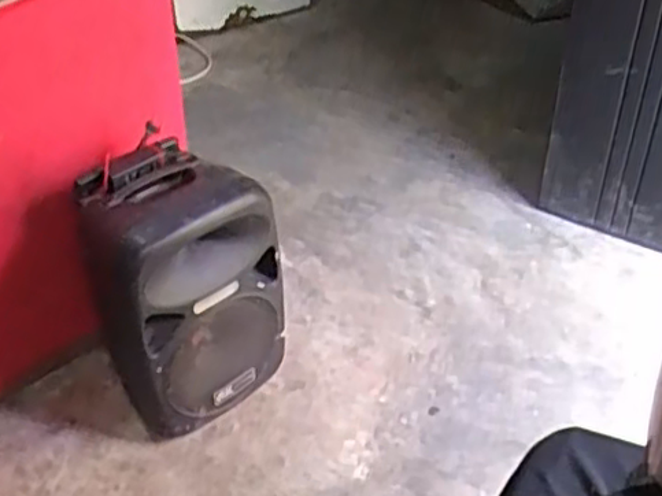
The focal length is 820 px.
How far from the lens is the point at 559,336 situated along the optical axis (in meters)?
1.73

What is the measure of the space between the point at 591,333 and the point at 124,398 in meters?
0.96

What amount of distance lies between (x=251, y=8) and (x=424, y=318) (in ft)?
3.13

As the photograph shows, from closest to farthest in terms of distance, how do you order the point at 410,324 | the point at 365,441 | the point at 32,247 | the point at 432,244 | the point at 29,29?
the point at 29,29, the point at 32,247, the point at 365,441, the point at 410,324, the point at 432,244

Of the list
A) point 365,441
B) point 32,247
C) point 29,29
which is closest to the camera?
point 29,29

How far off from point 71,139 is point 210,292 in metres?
0.33

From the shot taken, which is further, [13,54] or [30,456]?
[30,456]

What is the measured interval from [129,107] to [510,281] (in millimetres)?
967

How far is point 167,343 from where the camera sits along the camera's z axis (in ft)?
4.44

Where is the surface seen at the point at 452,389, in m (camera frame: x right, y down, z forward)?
(0.241, 0.280, 1.617)

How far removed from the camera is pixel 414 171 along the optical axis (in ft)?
6.88

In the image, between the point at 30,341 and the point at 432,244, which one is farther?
the point at 432,244

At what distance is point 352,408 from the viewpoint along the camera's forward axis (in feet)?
5.19

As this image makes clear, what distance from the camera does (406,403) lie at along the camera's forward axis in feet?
5.31

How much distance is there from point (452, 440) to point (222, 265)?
543mm

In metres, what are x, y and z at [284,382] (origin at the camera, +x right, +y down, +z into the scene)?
(-0.091, 0.264, 1.616)

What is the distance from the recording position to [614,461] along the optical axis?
27.63 inches

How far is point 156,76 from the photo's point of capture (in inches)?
52.64

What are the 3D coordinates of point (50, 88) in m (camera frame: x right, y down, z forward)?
(-0.437, -0.249, 1.307)

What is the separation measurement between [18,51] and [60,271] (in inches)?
14.17

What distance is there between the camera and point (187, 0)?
2069mm

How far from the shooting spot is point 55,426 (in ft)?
5.14

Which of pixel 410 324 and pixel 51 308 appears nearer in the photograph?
pixel 51 308
